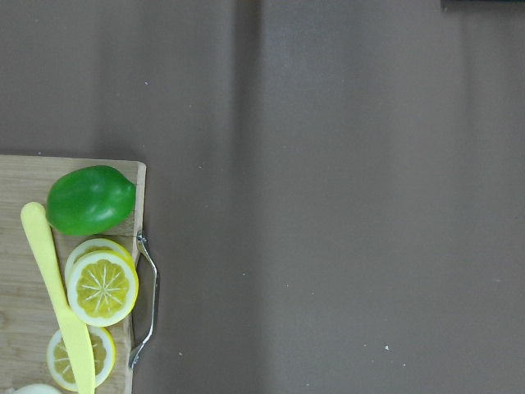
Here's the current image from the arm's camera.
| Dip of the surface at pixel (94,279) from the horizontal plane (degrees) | 2 deg |
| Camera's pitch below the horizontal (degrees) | 86 deg |
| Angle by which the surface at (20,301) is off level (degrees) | 1 deg |
